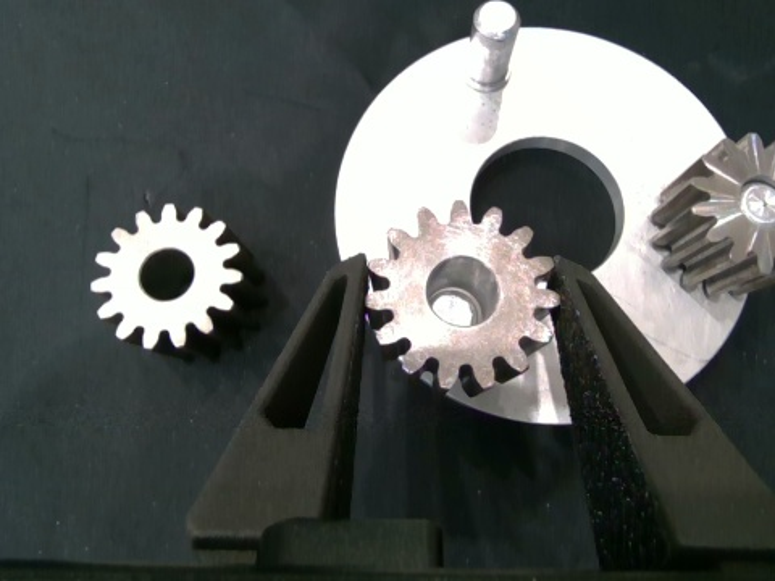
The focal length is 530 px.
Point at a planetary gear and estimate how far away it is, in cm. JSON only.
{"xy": [454, 338], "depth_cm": 10.8}
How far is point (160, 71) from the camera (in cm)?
18.6
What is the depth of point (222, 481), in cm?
6.9
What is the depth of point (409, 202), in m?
0.169
